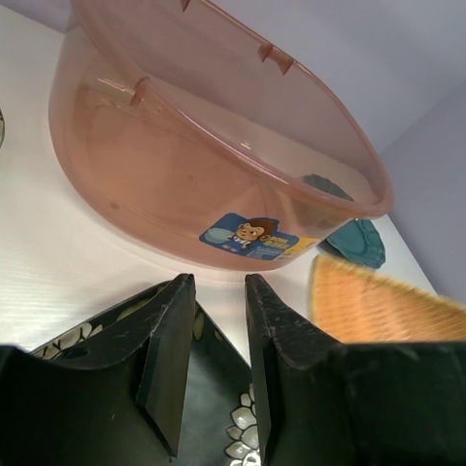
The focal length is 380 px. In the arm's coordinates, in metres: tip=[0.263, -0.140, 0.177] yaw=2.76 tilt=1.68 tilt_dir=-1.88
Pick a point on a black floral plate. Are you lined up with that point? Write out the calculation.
Black floral plate: at (217, 429)
Spot straight below the gripper: (74, 424)
Offset right in the picture: about 0.108 m
Offset up in the picture: about 0.016 m
Picture right, in the arm's axes = (cos(yaw), sin(yaw)) = (cos(2.76), sin(2.76)) = (-0.928, 0.372)
Picture up, in the arm's axes = (-sin(yaw), cos(yaw)) = (-0.372, -0.928)
Move = offset right * picture right + offset up * picture up = 0.108 * (-0.928, 0.372) + 0.016 * (-0.372, -0.928) = (-0.106, 0.025) m
New position = tip + move = (0.263, -0.140) + (-0.106, 0.025) = (0.157, -0.115) m
Length of the move = sqrt((-0.106)^2 + 0.025^2) = 0.109 m
Lined up (within 0.02 m)? 0.109 >= 0.02, so no
